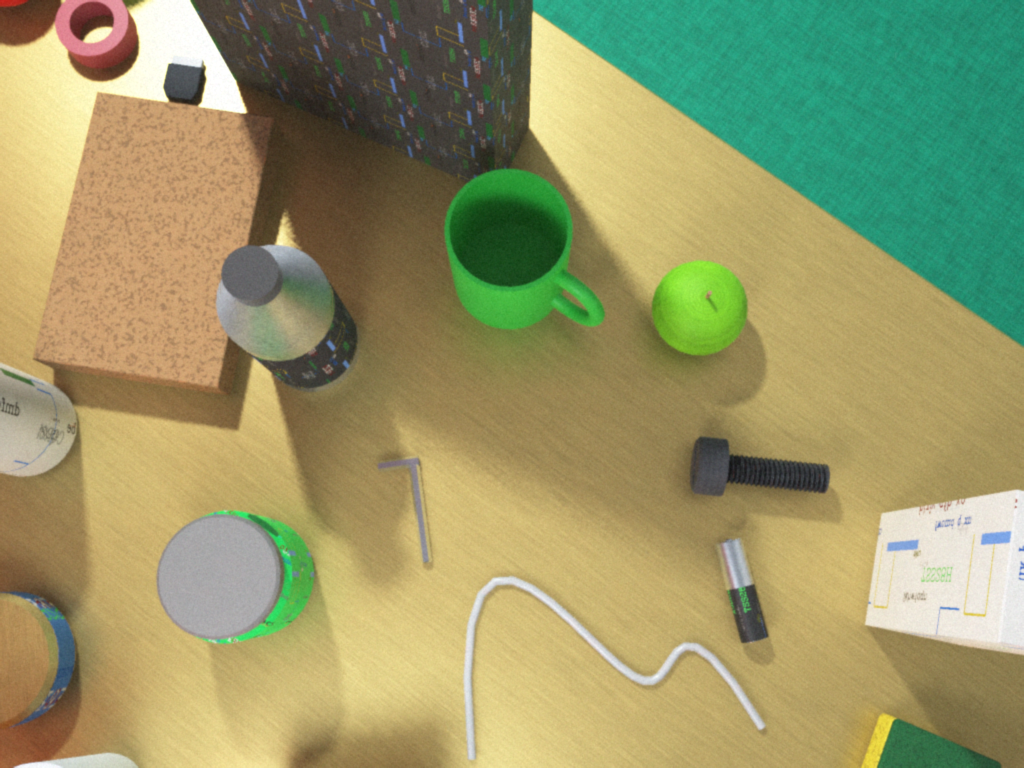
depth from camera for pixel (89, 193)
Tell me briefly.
About 71.7 centimeters.
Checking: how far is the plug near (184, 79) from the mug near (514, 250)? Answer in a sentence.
That's roughly 26.7 centimeters.
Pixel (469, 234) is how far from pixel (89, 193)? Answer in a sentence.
They're about 25.8 centimeters apart.
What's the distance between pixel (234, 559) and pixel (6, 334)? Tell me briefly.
~26.3 centimeters
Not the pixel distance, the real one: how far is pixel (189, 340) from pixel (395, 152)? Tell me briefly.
Somewhere around 19.7 centimeters.
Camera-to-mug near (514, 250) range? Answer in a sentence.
I'd estimate 73.8 centimeters.
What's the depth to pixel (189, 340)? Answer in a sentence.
It's about 69.9 centimeters away.
